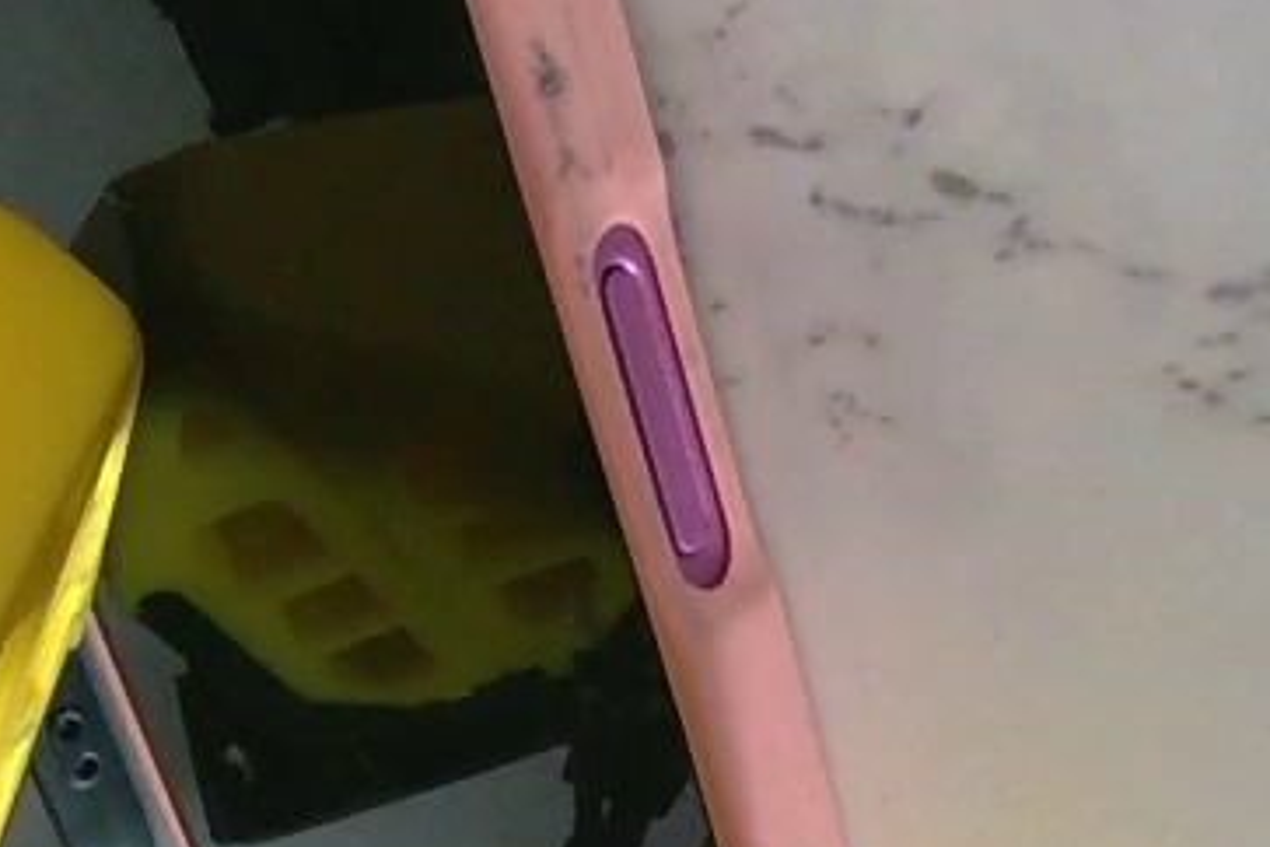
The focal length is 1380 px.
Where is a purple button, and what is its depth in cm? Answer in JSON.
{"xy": [666, 414], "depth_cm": 7.9}
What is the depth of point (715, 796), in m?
0.083
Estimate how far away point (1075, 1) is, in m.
0.062
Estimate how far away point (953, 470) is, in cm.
7.5
